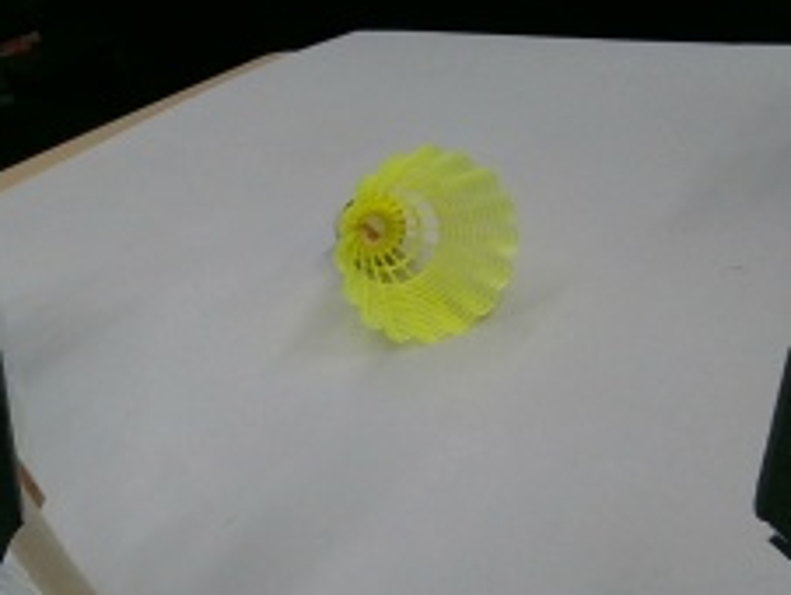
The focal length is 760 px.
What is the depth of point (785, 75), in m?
0.434
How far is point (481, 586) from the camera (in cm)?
17.7
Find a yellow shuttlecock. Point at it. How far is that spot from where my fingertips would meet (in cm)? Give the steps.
Where the fingertips would meet: pixel (404, 415), depth ≈ 11.2 cm
Yellow shuttlecock: pixel (393, 281), depth ≈ 27.2 cm
Forward = object depth - fingertip depth = 27.2 - 11.2 = 16.0 cm
Right of the fingertips ≈ 1.1 cm
Down from the fingertips ≈ -3.8 cm
Distance = sqrt(forward^2 + right^2 + down^2) = sqrt(16.0^2 + 1.1^2 + (-3.8)^2) = 16.5 cm
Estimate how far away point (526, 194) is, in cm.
34.9
